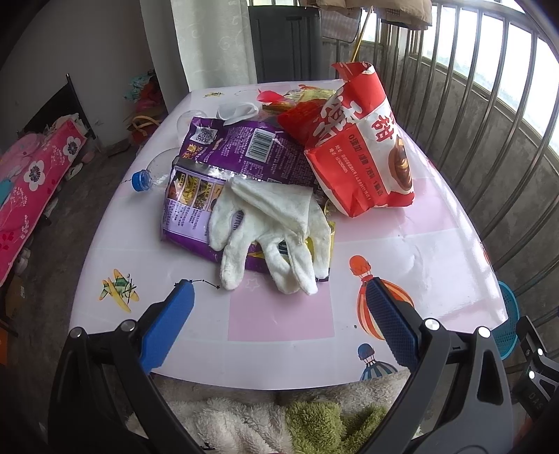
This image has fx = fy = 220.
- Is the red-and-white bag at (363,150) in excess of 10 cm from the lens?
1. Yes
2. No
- 1
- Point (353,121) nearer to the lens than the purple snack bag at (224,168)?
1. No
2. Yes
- 2
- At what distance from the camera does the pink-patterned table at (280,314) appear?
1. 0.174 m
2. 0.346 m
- 1
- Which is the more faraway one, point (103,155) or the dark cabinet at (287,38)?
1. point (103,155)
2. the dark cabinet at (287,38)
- 1
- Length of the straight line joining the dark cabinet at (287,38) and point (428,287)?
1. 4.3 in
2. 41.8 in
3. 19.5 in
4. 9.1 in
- 2
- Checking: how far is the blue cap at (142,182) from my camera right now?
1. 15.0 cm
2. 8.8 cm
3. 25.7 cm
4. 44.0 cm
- 3
